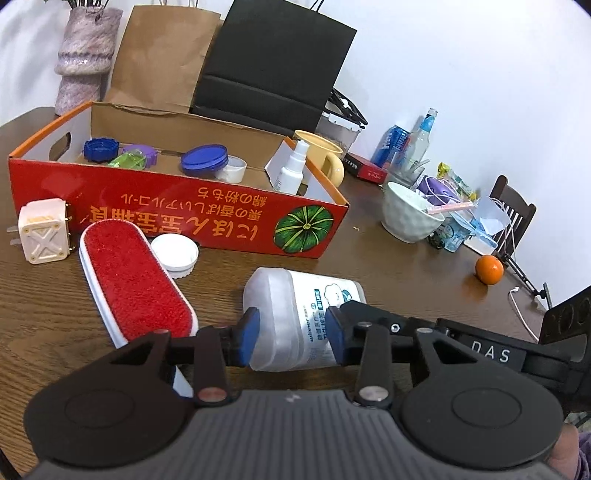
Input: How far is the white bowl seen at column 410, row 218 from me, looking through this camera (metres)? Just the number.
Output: 0.408
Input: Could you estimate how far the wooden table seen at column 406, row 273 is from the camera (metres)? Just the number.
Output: 0.361
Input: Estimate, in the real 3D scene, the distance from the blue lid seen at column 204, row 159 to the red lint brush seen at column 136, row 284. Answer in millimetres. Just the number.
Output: 233
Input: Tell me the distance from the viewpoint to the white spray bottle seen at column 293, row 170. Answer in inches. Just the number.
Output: 12.2
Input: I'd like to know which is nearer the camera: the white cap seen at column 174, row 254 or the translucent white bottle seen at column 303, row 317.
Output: translucent white bottle
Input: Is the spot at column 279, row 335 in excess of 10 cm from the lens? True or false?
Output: True
